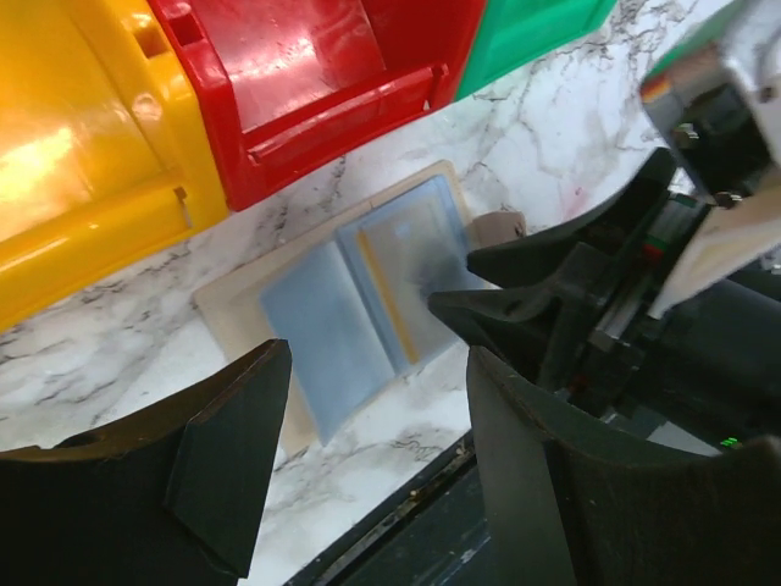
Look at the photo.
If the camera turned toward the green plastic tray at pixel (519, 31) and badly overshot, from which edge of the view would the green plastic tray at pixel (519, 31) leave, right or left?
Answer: left
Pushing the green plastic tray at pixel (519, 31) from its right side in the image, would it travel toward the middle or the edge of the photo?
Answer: the middle
